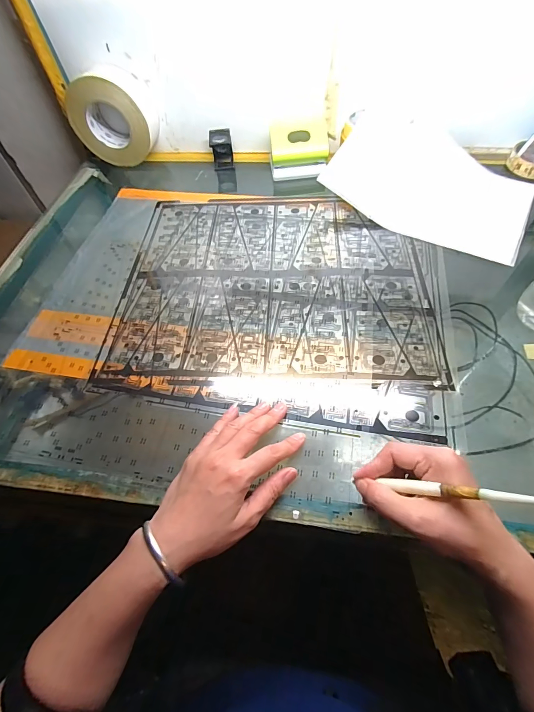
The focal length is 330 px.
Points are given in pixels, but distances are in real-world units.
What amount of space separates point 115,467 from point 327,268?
0.36m

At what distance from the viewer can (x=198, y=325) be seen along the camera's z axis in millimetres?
423

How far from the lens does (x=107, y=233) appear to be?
53.3cm

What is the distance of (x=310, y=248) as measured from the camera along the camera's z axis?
1.611ft

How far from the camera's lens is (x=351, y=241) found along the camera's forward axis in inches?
19.40

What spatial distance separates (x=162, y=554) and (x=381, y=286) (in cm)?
39.0

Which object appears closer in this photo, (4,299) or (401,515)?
(401,515)

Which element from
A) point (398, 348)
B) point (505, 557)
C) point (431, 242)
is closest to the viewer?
point (505, 557)

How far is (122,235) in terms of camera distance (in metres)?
0.53

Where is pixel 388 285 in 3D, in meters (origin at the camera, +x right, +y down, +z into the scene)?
(0.164, -0.095, 0.441)

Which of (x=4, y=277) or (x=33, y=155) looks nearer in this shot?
(x=4, y=277)

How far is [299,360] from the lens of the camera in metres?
0.38

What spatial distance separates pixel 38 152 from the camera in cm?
76.9

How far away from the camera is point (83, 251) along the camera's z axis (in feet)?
1.68

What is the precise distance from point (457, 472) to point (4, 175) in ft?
4.27

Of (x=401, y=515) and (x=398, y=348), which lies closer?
(x=401, y=515)

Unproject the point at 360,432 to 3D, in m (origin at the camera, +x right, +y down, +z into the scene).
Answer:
(0.095, 0.078, 0.334)

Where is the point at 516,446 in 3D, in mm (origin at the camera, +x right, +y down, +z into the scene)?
(370, 134, 486)

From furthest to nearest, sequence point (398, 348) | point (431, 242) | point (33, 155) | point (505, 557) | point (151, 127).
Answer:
point (33, 155) → point (151, 127) → point (431, 242) → point (398, 348) → point (505, 557)

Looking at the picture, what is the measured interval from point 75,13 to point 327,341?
65.4 cm

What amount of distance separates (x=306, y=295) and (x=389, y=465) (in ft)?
0.80

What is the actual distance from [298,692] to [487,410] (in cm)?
44.3

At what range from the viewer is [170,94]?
58.6 cm
